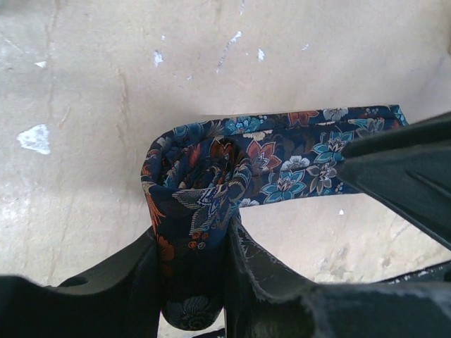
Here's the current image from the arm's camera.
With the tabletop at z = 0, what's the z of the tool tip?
About 69 mm
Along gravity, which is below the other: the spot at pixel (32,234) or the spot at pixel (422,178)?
The spot at pixel (32,234)
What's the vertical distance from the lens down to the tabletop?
About 195 mm
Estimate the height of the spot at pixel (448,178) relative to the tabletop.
About 104 mm
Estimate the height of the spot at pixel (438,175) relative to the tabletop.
About 101 mm
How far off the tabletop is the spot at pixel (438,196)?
About 102 mm
